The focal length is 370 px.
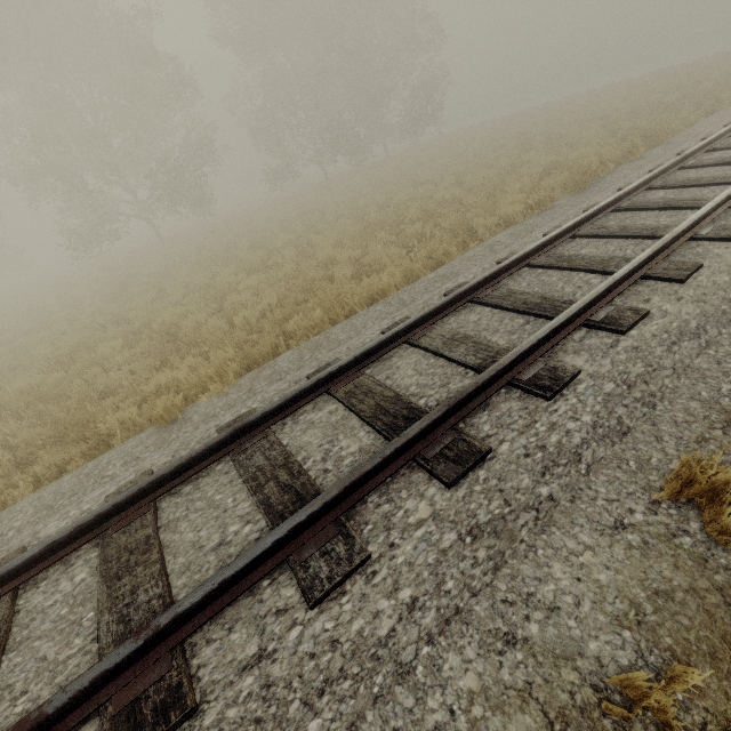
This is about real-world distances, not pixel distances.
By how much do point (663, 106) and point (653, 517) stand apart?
2058cm

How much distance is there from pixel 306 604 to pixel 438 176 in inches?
698

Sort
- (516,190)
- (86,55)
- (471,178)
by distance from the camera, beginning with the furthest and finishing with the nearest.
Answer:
1. (86,55)
2. (471,178)
3. (516,190)

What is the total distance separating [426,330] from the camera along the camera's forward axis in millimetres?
4703

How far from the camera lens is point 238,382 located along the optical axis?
5.55 metres

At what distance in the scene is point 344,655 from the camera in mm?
2070

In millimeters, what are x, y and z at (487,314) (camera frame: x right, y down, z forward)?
(1574, -658, 4730)

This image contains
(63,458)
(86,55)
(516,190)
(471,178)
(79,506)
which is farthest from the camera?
(86,55)

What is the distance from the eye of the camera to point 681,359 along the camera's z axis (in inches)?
130

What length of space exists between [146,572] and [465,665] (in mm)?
2376

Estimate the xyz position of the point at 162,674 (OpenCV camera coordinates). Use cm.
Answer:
(-120, 183, 216)

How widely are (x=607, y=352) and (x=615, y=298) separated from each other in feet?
3.66

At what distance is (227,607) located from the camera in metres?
2.46

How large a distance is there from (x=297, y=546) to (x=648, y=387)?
10.3 feet

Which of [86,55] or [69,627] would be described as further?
[86,55]

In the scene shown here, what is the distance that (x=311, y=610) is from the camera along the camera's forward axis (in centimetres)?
228

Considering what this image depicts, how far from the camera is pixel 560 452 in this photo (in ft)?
9.13

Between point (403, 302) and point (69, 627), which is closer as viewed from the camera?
point (69, 627)

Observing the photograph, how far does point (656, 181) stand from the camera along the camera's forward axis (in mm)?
6973

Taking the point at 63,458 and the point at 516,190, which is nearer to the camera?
the point at 63,458

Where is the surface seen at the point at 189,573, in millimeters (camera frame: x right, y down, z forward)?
(-1334, 1576, 2764)

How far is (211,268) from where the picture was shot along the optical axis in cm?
1498

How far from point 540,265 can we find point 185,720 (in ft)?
19.6
